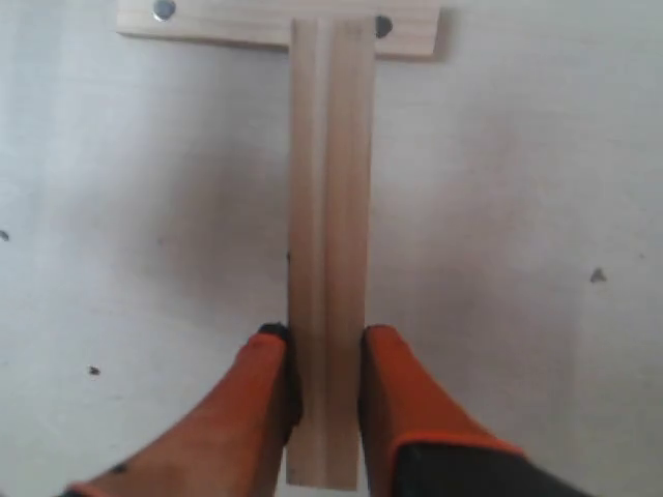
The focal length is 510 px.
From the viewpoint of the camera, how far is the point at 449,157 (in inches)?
6.58

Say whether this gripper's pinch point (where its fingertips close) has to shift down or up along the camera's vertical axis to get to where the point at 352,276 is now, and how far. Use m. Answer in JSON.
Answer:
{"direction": "up", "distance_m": 0.021}

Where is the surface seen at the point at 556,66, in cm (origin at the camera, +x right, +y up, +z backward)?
(7.1, 5.0, -16.1)

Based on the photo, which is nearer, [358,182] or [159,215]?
[358,182]

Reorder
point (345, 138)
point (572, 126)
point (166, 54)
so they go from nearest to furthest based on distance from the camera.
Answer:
point (345, 138) → point (572, 126) → point (166, 54)

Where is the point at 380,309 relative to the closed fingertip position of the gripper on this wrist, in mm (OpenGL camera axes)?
(18, 4, -52)

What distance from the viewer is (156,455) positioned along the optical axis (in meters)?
0.065

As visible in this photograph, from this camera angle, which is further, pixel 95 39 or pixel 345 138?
pixel 95 39

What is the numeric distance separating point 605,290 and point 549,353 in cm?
2.6

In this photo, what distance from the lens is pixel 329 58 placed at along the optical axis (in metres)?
0.103

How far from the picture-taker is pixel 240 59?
0.179m

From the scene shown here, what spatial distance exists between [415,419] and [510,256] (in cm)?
10.2

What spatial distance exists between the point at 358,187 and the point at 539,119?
0.281 feet

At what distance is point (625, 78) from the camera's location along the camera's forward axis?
15.7 centimetres

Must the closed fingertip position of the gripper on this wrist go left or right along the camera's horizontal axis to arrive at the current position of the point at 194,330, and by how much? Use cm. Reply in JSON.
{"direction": "left", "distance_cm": 4.8}

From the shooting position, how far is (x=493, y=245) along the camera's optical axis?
165mm

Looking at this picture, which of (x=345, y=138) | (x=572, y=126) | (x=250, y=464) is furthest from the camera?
(x=572, y=126)

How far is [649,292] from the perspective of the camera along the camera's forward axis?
0.158 meters

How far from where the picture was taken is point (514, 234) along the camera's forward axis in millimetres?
164

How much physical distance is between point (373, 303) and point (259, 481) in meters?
0.114

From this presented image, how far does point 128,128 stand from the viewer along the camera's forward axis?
187 millimetres

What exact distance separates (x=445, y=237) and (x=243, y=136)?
3.07 inches

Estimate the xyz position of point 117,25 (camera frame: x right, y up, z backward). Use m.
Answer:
(-0.077, 0.073, -0.186)

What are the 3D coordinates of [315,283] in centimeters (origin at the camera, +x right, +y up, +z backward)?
(-0.3, -1.2, -11.0)

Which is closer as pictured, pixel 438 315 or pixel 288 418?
pixel 288 418

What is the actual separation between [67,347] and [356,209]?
144 millimetres

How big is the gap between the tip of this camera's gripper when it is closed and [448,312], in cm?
6.2
